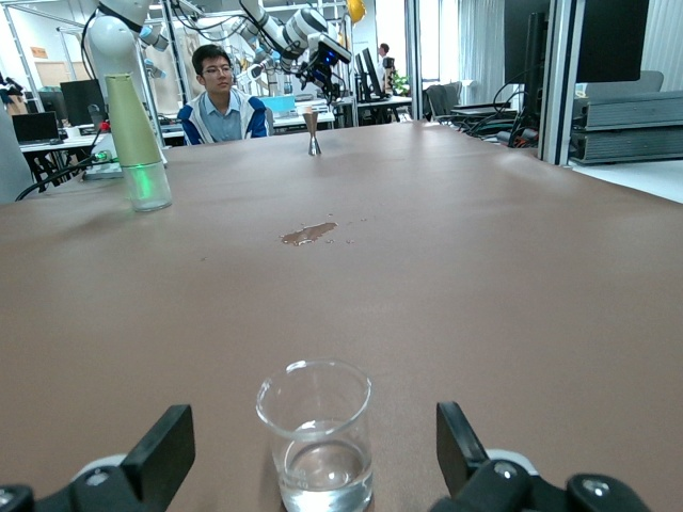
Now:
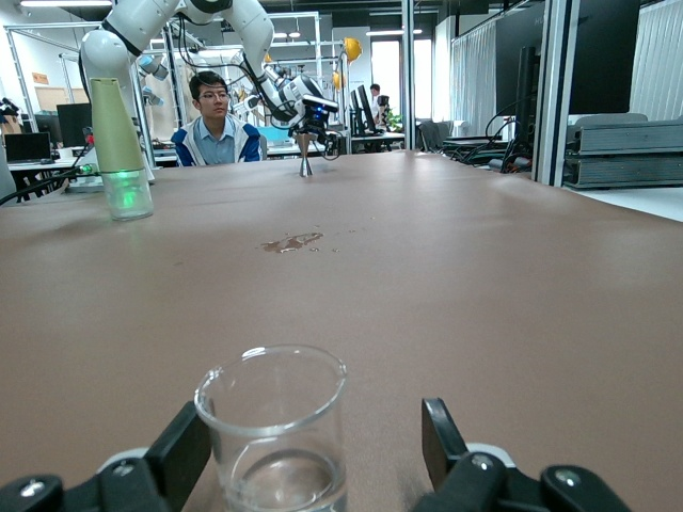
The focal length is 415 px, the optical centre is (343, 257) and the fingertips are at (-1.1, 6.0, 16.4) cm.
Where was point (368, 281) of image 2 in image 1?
[381, 274]
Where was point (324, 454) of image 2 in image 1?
[353, 443]
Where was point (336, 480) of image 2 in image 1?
[364, 462]
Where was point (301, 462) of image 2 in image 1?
[335, 448]
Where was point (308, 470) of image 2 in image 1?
[341, 455]
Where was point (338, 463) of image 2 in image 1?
[366, 450]
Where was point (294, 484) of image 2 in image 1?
[330, 466]
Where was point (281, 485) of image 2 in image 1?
[320, 467]
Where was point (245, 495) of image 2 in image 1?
[294, 478]
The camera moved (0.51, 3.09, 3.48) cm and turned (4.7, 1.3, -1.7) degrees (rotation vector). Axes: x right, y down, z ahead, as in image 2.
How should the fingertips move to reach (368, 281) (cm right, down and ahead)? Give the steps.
In image 1: (381, 274)
Lens distortion: small
Corrected for the turn = (381, 274) rotated by (-4.7, -1.3, 1.7) degrees = (371, 309)
Shift in y = 309 - 281 = 28 px
Pixels from centre = 309 - 257 = 52 px
Depth = (focal length * move down - pixels from centre * move ahead) / shift = (415 * 3.09 - 52 * 3.48) / 28 = (1282.35 - 180.96) / 28 = 1101.39 / 28 = 39.3 cm
Right of the camera = (x - centre x) * depth / focal length = (368 - 343) * 39.3 / 415 = 2.4 cm
Down from the camera = (y - centre y) * depth / focal length = (281 - 257) * 39.3 / 415 = 2.3 cm
Offset = (right, down, depth) - fingertips = (2.4, 2.3, 39.3) - (-1.1, 6.0, 16.4) = (3.5, -3.7, 22.9) cm
Would closing now pinch that exact spot? no
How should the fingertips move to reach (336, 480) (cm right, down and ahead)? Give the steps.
In image 1: (364, 462)
Lens distortion: small
Corrected for the turn = (364, 462) rotated by (-4.7, -1.3, 1.7) degrees = (348, 506)
Shift in y = 506 - 480 = 26 px
Pixels from centre = 506 - 257 = 249 px
Depth = (focal length * move down - pixels from centre * move ahead) / shift = (415 * 3.09 - 249 * 3.48) / 26 = (1282.35 - 866.52) / 26 = 415.83 / 26 = 16.0 cm
Right of the camera = (x - centre x) * depth / focal length = (336 - 343) * 16.0 / 415 = -0.3 cm
Down from the camera = (y - centre y) * depth / focal length = (480 - 257) * 16.0 / 415 = 8.6 cm
Offset = (right, down, depth) - fingertips = (-0.3, 8.6, 16.0) - (-1.1, 6.0, 16.4) = (0.8, 2.6, -0.4) cm
Would closing now pinch that exact spot? no
